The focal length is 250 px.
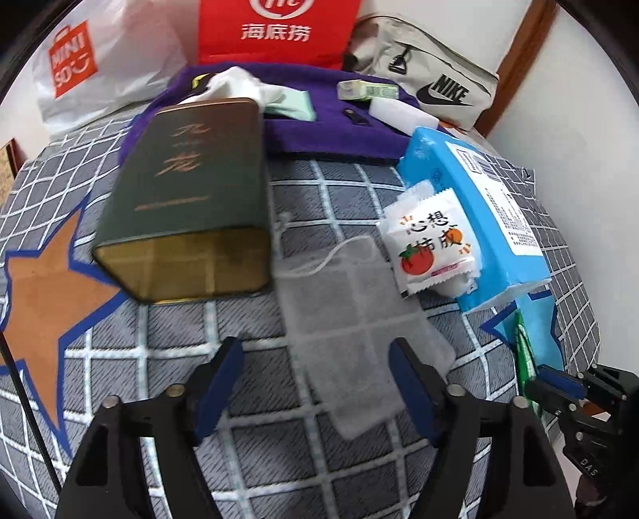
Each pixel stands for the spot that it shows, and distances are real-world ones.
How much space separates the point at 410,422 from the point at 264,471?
0.273 ft

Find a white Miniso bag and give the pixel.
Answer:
[80,64]

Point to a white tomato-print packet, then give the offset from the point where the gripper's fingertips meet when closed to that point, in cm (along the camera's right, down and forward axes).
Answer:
[431, 243], offset (7.6, -5.7, 1.6)

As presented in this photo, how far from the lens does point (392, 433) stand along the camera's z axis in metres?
0.111

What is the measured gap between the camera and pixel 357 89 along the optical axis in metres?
0.242

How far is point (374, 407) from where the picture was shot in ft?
0.382

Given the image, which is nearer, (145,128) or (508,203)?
(145,128)

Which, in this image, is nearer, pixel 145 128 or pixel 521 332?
pixel 145 128

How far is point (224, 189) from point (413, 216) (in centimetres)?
12.8

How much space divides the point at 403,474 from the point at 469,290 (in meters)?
0.126

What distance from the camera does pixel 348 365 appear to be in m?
0.125

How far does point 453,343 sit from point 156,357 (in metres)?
0.180

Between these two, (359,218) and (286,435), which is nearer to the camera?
(286,435)

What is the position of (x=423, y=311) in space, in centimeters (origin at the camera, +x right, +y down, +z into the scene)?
(7.1, 2.3, 15.0)

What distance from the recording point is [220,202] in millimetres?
81

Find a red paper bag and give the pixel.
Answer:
[276, 28]

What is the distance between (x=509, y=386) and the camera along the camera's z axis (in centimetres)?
13.7

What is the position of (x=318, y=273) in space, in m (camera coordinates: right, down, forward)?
(0.002, -0.003, 0.147)

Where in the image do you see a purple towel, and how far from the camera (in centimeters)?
(319, 132), 17.1 centimeters

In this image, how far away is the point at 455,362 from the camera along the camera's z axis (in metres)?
0.137

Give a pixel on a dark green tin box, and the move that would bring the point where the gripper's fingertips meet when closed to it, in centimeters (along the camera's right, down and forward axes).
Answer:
[191, 191], offset (-4.7, -6.7, -5.0)

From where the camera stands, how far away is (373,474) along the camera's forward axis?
0.098 metres

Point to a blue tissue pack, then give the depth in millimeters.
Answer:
[483,223], 129 millimeters
